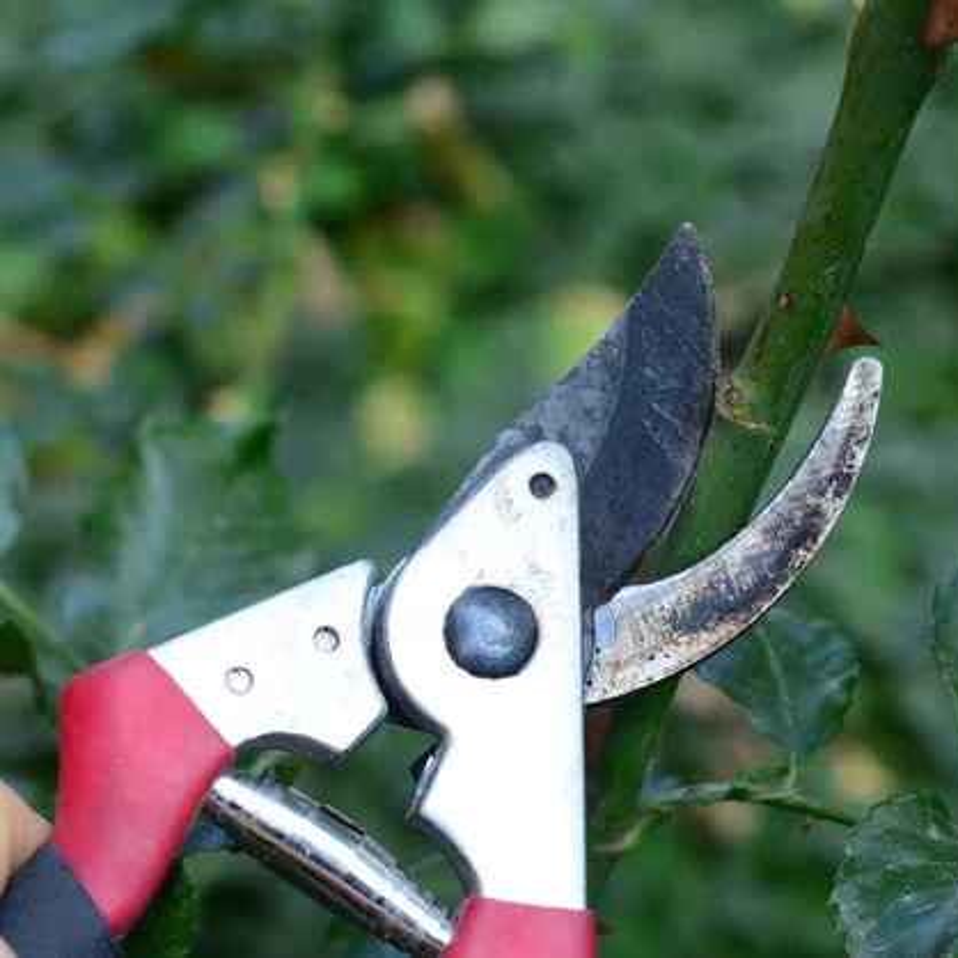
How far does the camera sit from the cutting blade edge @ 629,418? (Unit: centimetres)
About 37.5 centimeters.

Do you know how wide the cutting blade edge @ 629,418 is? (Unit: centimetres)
About 2.4 centimeters.

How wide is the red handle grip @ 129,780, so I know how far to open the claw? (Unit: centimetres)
About 2.2 centimeters.

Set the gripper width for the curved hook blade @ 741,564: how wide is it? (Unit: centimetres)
About 1.1 centimeters.

